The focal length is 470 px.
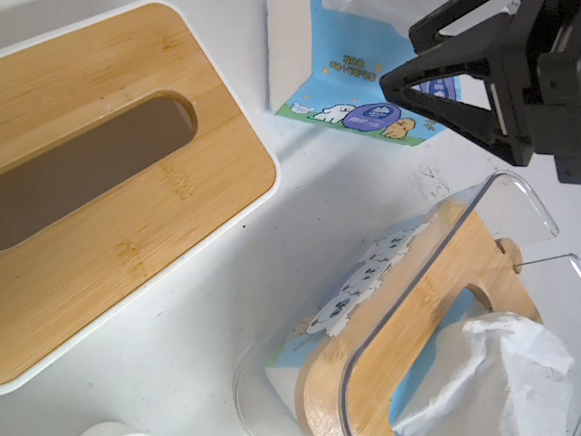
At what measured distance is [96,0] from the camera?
291mm

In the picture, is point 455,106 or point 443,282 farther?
point 443,282

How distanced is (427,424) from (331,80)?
190 mm

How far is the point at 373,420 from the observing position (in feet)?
0.76

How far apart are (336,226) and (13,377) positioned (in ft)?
0.74

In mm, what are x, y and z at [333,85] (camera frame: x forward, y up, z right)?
(304, 79, 26)

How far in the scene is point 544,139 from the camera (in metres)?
0.22

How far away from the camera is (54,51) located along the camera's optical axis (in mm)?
211

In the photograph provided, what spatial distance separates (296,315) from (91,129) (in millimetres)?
167

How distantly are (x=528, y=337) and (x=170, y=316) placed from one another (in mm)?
194

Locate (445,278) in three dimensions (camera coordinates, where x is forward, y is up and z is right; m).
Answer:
(0.278, -0.032, 0.086)

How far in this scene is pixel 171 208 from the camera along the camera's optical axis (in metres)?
0.22

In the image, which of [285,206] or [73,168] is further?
[285,206]

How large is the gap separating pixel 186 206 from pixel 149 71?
69mm

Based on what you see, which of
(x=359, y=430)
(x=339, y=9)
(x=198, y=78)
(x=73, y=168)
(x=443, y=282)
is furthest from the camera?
(x=339, y=9)

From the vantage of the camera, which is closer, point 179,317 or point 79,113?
point 79,113

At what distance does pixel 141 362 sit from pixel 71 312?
7.3cm

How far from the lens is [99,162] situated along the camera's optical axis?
21.0 cm

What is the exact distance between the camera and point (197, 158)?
23.5 cm

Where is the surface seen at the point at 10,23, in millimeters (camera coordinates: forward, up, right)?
(259, 106, -164)

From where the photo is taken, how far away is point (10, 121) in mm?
193

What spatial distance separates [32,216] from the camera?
0.19 meters

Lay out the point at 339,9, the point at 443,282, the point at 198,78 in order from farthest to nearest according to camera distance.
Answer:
the point at 339,9 > the point at 443,282 > the point at 198,78
